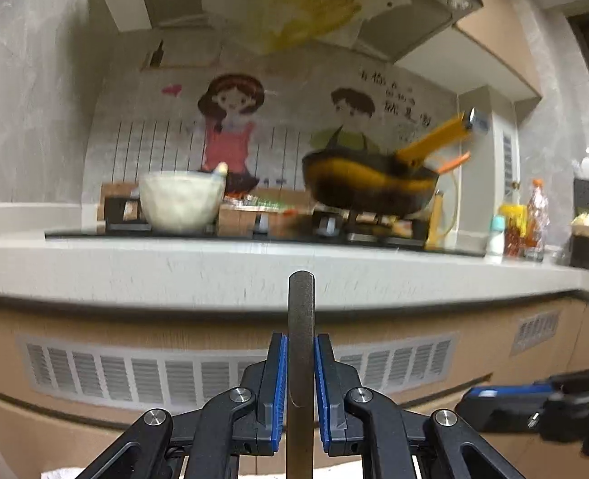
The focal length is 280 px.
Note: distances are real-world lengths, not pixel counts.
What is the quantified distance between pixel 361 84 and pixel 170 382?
100.9 cm

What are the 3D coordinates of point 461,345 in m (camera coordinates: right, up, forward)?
(0.252, -0.153, 0.343)

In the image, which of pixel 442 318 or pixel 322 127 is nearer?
pixel 442 318

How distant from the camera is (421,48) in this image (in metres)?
0.73

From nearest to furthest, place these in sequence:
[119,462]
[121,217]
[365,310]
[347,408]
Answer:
1. [119,462]
2. [347,408]
3. [365,310]
4. [121,217]

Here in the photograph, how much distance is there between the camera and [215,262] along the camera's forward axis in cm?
22.2

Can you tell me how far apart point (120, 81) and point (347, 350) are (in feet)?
3.17

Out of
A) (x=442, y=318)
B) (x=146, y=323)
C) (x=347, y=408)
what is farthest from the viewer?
(x=442, y=318)

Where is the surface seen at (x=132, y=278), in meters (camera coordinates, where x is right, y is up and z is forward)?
(-0.136, -0.030, 0.204)

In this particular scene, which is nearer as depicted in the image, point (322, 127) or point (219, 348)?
point (219, 348)

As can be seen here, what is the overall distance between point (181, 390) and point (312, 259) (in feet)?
0.64

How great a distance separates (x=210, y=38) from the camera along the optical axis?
72.0 centimetres

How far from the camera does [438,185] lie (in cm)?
91.2

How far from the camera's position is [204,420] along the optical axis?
0.06 meters

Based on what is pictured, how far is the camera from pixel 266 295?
236mm

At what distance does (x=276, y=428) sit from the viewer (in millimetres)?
65

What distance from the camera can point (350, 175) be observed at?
482 mm

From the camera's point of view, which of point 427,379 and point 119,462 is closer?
point 119,462

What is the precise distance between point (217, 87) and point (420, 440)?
0.92m

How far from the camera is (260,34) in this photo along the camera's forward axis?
0.67 metres

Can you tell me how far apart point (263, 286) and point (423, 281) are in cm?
17.3

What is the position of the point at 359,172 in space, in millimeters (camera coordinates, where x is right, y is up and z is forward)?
(113, 119, 474)

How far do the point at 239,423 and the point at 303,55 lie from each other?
1.01 m
